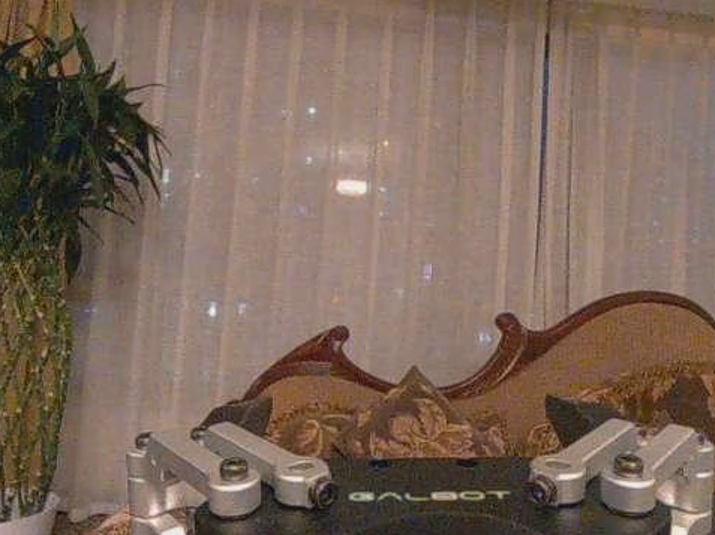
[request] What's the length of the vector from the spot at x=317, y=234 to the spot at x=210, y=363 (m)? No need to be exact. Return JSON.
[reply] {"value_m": 0.7}
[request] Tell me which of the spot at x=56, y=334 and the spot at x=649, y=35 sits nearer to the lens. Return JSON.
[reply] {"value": "spot at x=56, y=334"}
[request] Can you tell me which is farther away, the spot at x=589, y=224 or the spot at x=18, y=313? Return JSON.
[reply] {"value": "spot at x=589, y=224"}
